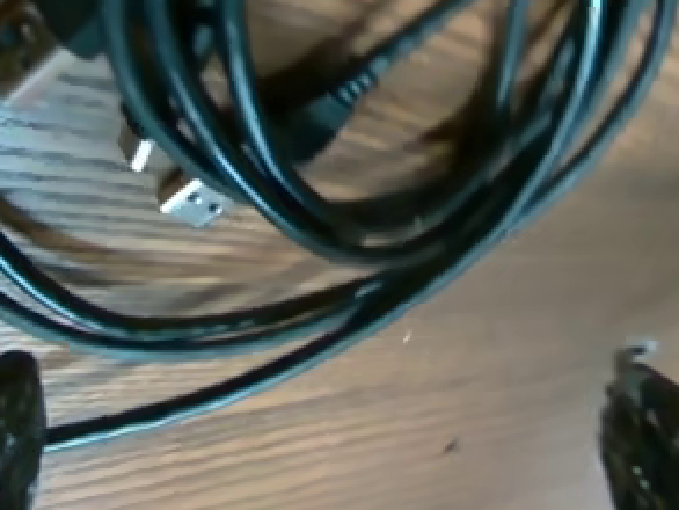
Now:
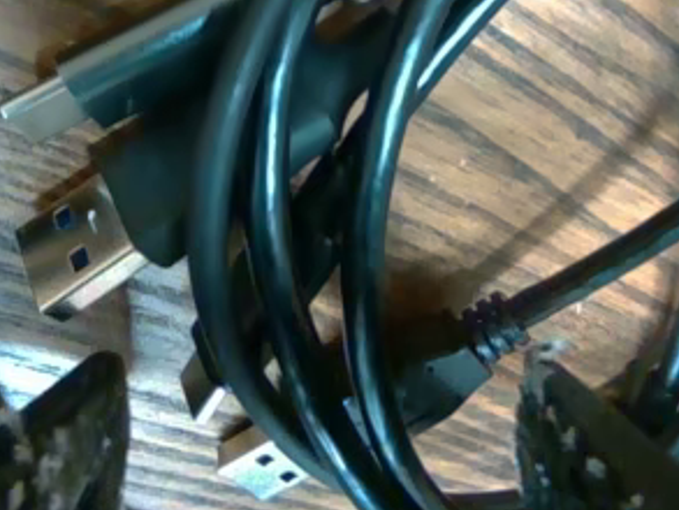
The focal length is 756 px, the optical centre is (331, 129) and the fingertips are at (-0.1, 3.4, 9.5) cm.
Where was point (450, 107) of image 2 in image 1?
out of view
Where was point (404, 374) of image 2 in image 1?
[287, 119]
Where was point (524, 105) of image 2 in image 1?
out of view
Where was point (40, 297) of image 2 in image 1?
[1, 97]
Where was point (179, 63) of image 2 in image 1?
out of view
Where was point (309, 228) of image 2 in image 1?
[192, 24]
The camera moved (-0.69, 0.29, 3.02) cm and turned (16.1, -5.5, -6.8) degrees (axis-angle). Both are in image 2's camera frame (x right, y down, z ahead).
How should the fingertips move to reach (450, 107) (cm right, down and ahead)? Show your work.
Same point in image 1: out of view, so can't triangulate
Depth by eye ≈ 9.9 cm
Right of the camera = (x − centre x) × depth ÷ focal length = (450 − 331) × 9.9 ÷ 756 = 1.6 cm
Down from the camera = (y − centre y) × depth ÷ focal length = (107 − 129) × 9.9 ÷ 756 = -0.3 cm
Offset = (right, down, depth) − fingertips = (1.6, -0.3, 9.9) − (-0.1, 3.4, 9.5) = (1.7, -3.7, 0.4) cm
Between the fingers? no
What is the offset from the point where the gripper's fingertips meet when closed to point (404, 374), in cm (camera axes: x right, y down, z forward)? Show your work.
Same point in image 1: (287, 119)
Lens distortion: small
Corrected for the turn = (287, 119) rotated by (-16.1, 5.5, 6.8) degrees = (348, 335)
Disparity in x = 348 − 404 = -56 px
Pixels from centre = 348 − 331 = 17 px
Depth = (focal length × move right − pixels from centre × move ahead) ÷ disparity = (756 × (-0.69) − 17 × 3.02) ÷ (-56) = (-521.64 − 51.34) ÷ (-56) = -572.98 ÷ (-56) = 10.2 cm
Right of the camera = (x − centre x) × depth ÷ focal length = (404 − 331) × 10.2 ÷ 756 = 1.0 cm
Down from the camera = (y − centre y) × depth ÷ focal length = (374 − 129) × 10.2 ÷ 756 = 3.3 cm
Offset = (right, down, depth) − fingertips = (1.0, 3.3, 10.2) − (-0.1, 3.4, 9.5) = (1.1, -0.1, 0.7) cm
Between the fingers? maybe
